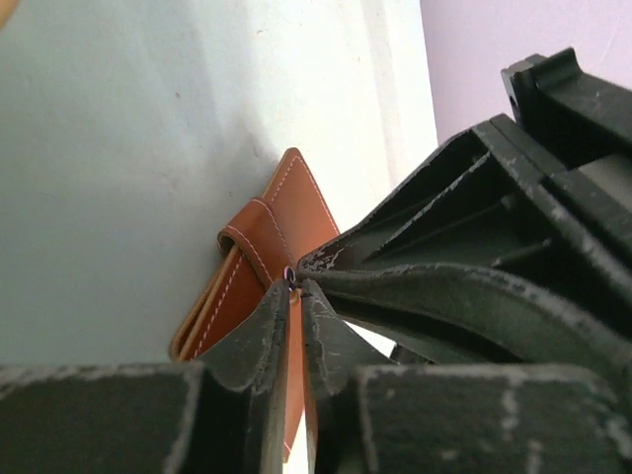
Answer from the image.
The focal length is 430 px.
Pixel (440, 81) — depth? -> Roughly 64.2cm from the viewpoint.
Pixel (166, 231) — depth? -> Roughly 13.0cm from the viewpoint.
Pixel (577, 343) — depth? -> Roughly 6.3cm from the viewpoint.
